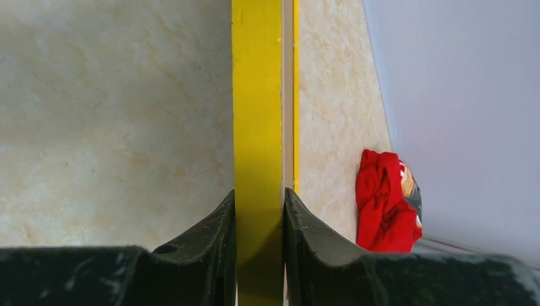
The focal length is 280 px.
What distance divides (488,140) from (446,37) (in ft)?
0.748

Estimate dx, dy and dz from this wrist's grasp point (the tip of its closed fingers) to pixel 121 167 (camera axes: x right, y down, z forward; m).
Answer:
(-0.151, -0.008, 0.136)

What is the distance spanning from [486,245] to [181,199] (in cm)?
74.9

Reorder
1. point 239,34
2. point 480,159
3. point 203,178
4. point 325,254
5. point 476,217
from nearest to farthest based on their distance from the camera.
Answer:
point 325,254 < point 239,34 < point 203,178 < point 480,159 < point 476,217

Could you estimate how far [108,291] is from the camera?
30mm

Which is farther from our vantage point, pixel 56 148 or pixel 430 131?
pixel 430 131

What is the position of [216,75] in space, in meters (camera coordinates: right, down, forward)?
(-0.069, -0.102, 0.352)

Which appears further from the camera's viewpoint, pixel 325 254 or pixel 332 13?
pixel 332 13

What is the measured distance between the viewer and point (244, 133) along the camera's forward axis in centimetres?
11.1

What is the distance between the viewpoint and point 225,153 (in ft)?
1.214

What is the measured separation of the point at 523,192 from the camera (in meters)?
0.561

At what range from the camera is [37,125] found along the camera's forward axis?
239 millimetres

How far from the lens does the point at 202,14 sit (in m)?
0.332

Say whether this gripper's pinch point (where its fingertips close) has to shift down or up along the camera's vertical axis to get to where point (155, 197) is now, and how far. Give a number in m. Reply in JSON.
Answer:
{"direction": "down", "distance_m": 0.028}

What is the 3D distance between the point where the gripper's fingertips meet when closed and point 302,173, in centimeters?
33.2

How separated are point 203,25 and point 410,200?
0.585m

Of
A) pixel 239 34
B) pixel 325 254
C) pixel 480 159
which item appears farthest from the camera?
pixel 480 159

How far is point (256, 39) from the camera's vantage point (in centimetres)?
10.8

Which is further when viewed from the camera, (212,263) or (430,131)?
(430,131)

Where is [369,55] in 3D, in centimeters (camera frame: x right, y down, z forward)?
(21.5, -21.4, 59.3)

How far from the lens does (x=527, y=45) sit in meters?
0.451

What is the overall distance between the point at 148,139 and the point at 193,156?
0.057 metres

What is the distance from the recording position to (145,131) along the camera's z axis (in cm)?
29.9

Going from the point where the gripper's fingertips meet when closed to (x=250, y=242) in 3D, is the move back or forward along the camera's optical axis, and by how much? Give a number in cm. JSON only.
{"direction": "back", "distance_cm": 3.8}

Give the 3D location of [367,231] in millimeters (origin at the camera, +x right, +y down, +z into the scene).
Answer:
(209, 163, 588)

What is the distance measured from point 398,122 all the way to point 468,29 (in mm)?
238

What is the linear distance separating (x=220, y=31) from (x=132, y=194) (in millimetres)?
224
